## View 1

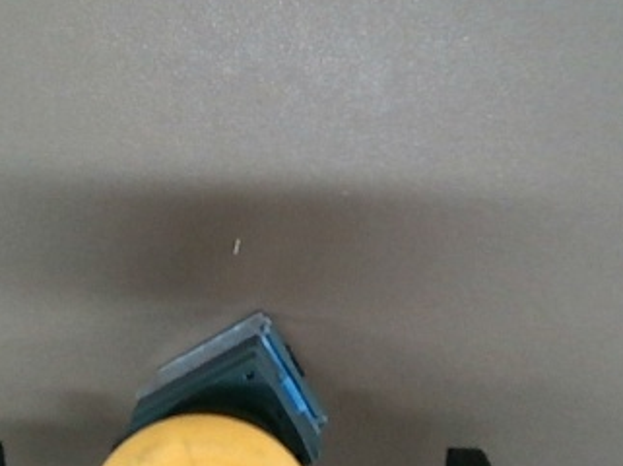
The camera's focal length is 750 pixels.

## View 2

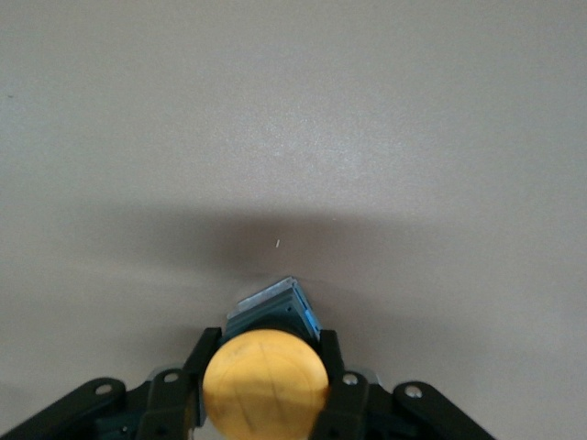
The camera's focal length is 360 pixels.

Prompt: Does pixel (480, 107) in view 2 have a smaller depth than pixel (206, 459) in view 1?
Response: no

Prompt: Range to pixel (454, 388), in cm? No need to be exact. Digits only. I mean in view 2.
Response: 19

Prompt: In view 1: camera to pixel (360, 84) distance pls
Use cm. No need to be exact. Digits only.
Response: 19

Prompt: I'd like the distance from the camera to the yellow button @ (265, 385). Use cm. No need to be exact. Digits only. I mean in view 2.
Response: 11

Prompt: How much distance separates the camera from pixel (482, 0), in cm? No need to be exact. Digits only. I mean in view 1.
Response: 19

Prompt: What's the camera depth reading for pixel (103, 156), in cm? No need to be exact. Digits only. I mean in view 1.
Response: 19

